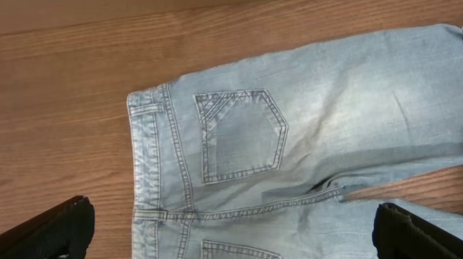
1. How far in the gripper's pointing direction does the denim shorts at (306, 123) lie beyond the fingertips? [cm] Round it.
31
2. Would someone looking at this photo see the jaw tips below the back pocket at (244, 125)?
yes
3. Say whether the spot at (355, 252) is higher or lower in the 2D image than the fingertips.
lower
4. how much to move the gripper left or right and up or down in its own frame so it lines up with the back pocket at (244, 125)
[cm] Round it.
right 1 and down 14
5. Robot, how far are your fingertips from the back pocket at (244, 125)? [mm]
343
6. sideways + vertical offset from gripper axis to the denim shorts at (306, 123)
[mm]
right 102 and down 135
